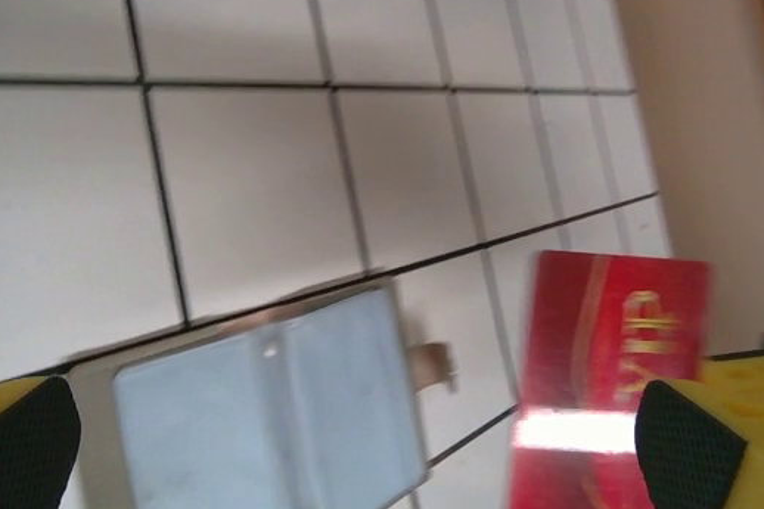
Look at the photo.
To bring the red card located at [609, 382] to the middle of the view, should the viewport pan left or right?
=> Right
Taking the red card located at [609, 382] as zero, is the gripper's sideways error toward the camera's left or right?
=> Left
